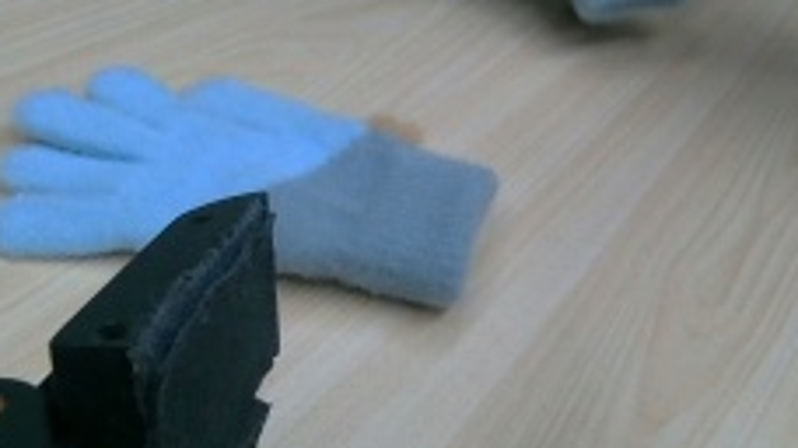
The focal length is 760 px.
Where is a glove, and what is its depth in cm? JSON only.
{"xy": [145, 152], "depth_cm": 21.5}
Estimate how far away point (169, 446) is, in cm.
6.8
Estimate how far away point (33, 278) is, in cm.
18.7
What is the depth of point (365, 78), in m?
0.281
